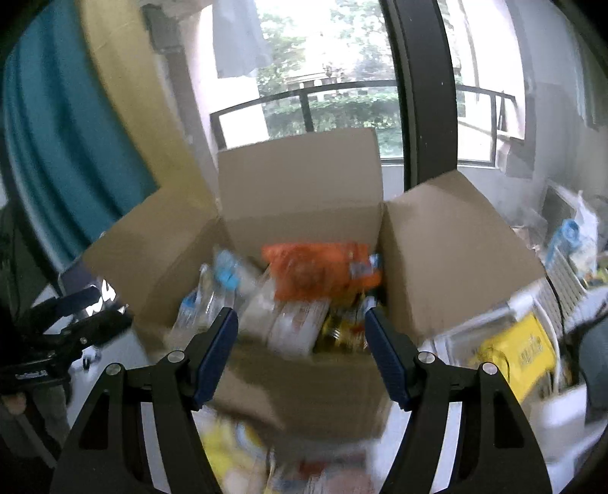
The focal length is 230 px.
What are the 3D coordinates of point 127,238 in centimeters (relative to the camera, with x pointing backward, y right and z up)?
(-24.9, -23.1, 1.2)

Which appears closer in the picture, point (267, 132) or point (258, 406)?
point (258, 406)

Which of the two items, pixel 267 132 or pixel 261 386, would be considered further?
pixel 267 132

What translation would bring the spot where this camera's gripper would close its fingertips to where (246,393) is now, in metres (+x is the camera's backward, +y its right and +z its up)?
(-0.040, -0.048, -0.089)

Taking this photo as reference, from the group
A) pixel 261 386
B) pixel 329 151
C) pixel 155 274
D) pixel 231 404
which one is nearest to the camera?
pixel 261 386

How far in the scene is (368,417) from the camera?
151 millimetres

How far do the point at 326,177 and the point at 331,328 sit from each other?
0.21 meters

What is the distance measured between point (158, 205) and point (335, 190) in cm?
27.2

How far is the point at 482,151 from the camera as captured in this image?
1.36 metres

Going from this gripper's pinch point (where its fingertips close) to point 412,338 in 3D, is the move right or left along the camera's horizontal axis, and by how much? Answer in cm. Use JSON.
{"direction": "right", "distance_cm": 7.7}

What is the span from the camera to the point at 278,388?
0.16 metres

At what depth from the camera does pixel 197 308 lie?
9.95 inches

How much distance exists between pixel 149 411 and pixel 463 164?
2073 millimetres

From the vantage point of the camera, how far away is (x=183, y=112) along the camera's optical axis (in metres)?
1.36

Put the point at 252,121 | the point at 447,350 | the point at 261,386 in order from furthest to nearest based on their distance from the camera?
the point at 252,121 → the point at 447,350 → the point at 261,386

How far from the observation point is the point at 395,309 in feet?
0.71

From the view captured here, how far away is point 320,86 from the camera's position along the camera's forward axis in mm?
1363

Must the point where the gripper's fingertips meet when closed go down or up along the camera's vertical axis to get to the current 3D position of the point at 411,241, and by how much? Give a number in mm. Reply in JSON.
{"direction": "up", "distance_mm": 43}

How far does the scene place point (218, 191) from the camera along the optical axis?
38.4cm

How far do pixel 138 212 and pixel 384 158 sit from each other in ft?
5.65

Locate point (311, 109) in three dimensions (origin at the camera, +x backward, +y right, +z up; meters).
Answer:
(-1.473, 0.073, 0.997)

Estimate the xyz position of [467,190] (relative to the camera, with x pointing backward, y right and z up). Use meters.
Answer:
(-0.206, 0.184, 0.064)

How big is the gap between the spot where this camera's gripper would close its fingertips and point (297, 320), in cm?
11.3

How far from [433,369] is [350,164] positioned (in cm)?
29.7

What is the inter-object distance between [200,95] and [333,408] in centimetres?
191.4

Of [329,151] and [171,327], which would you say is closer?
[171,327]

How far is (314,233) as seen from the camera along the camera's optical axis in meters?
0.36
